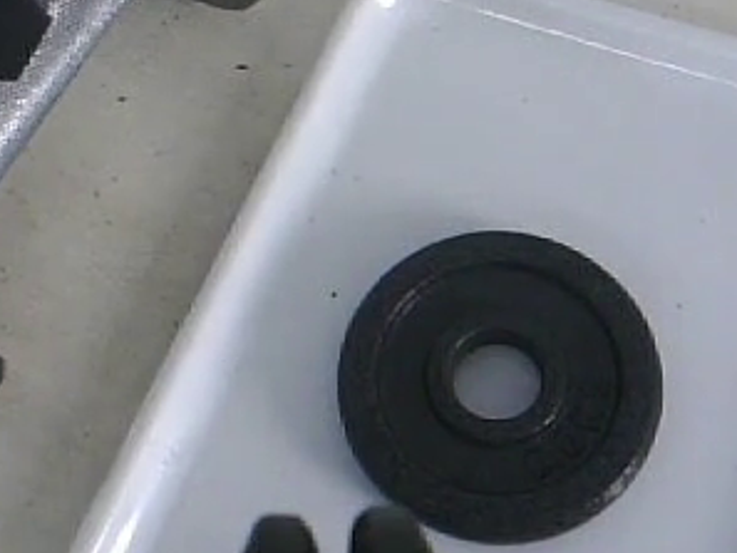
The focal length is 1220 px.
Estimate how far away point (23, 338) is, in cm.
39.5
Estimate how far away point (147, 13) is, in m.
0.44
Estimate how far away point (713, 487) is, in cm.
34.9
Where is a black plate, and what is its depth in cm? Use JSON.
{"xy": [576, 410], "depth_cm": 35.0}
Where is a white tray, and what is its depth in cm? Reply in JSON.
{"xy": [663, 150], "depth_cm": 39.3}
